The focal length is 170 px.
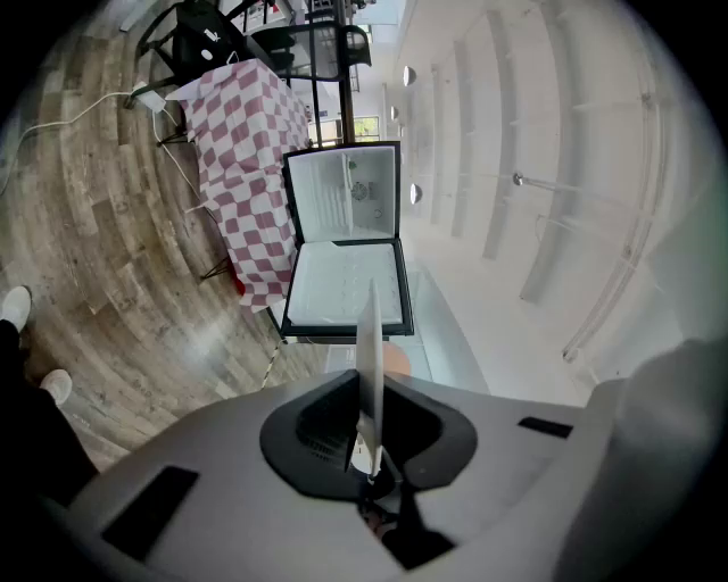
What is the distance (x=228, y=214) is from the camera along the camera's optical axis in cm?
59.8

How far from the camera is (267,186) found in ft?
1.759

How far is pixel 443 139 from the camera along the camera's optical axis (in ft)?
8.148

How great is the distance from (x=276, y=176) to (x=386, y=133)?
3775mm

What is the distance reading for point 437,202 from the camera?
334.0 cm

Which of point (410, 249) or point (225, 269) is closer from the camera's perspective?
point (225, 269)

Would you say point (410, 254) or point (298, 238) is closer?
point (298, 238)

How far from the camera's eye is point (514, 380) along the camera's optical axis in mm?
1538

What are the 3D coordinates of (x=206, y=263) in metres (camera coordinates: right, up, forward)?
(-1.084, 0.181, 0.929)

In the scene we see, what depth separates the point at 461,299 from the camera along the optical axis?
256.8 centimetres

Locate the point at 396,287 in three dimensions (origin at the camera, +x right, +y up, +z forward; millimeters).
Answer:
(117, 9, 620)

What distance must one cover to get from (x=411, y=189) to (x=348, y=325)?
12.785 ft

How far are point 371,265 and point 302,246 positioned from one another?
0.978 ft

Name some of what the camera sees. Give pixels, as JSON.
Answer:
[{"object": "plate", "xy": [369, 354]}, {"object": "egg", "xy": [396, 362]}]

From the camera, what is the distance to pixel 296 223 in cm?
72.4

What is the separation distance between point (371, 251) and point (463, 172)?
3.445 m

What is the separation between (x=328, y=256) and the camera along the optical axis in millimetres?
691

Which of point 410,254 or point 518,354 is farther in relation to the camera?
point 410,254
